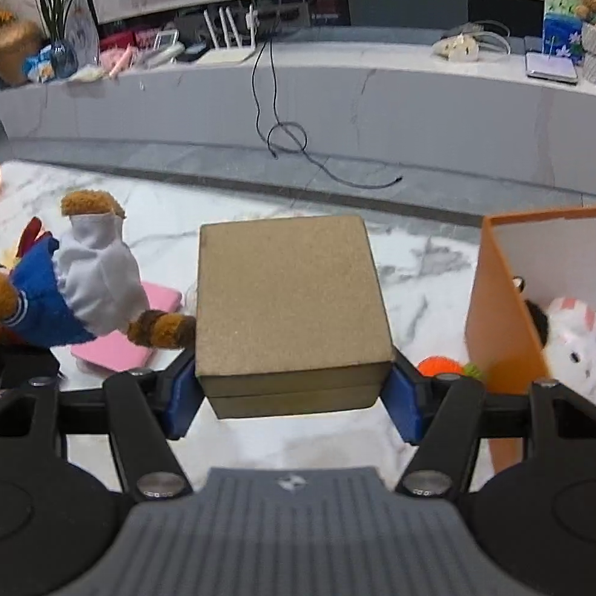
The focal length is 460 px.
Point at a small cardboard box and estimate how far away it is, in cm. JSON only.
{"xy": [294, 333], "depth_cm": 11.8}
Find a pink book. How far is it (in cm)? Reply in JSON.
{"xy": [113, 352], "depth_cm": 35.9}
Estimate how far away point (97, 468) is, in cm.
29.3
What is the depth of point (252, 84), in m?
1.397
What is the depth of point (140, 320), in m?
0.166
